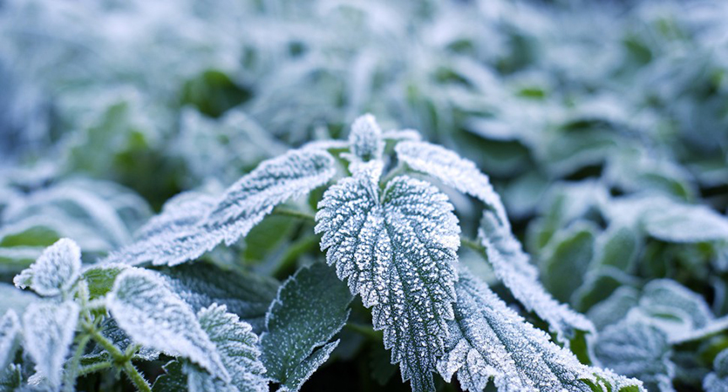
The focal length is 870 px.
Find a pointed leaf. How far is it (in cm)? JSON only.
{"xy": [527, 279], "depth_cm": 23.1}
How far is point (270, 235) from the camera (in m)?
0.265
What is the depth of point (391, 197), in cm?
21.4
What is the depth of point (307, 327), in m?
0.214
